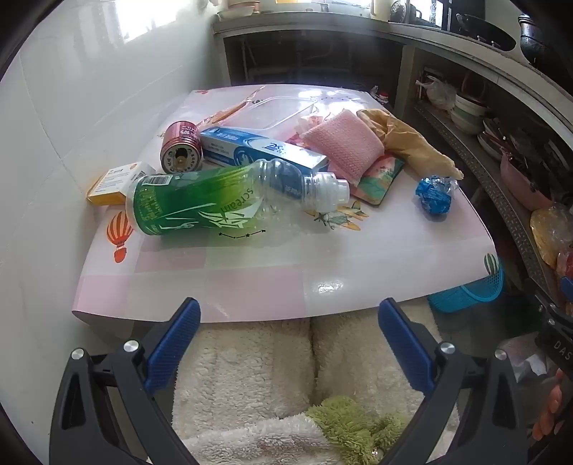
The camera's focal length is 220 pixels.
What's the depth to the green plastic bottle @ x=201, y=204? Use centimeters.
19.0 cm.
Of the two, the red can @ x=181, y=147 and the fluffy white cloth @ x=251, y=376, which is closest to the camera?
The fluffy white cloth.
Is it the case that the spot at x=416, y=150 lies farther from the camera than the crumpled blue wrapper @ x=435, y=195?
Yes.
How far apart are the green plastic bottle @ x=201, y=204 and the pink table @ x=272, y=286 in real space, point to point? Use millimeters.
100 mm.
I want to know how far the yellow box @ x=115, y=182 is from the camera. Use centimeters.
26.1 cm.
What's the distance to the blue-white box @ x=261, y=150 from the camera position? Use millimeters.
244 mm.
